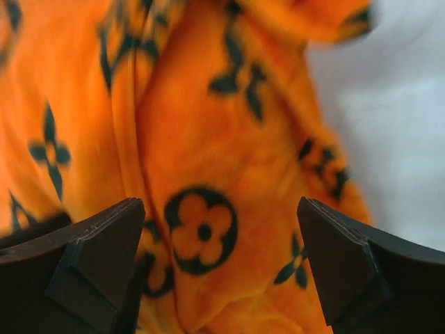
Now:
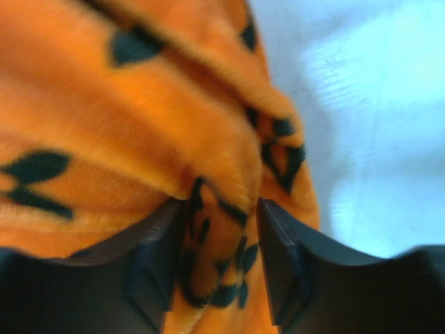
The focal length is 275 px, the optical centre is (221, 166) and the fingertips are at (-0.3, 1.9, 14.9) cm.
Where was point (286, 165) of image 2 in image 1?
[335, 182]
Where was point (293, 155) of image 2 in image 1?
[340, 175]
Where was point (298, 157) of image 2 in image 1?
[344, 176]
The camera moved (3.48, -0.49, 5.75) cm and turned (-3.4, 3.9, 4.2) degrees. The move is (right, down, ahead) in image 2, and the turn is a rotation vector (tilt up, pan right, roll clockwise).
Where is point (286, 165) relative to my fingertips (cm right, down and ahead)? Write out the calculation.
Match in image 1: (335, 182)
Lens distortion: small, but there's too little parallax to triangulate reliably
Depth ≈ 15.4 cm
Right of the camera = (x - centre x) × depth / focal length = (286 - 221) × 15.4 / 275 = 3.6 cm
Down from the camera = (y - centre y) × depth / focal length = (165 - 166) × 15.4 / 275 = -0.1 cm
From the fingertips = (right, down, depth) - fingertips = (3.6, -0.1, 15.4) - (-0.3, 1.9, 14.9) = (3.9, -2.0, 0.5) cm
Between the fingers? no
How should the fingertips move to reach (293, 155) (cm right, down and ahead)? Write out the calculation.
Match in image 1: (340, 175)
Lens distortion: small, but there's too little parallax to triangulate reliably
Depth ≈ 15.1 cm
Right of the camera = (x - centre x) × depth / focal length = (293 - 221) × 15.1 / 275 = 4.0 cm
Down from the camera = (y - centre y) × depth / focal length = (155 - 166) × 15.1 / 275 = -0.6 cm
From the fingertips = (right, down, depth) - fingertips = (4.0, -0.6, 15.1) - (-0.3, 1.9, 14.9) = (4.3, -2.5, 0.2) cm
Between the fingers? no
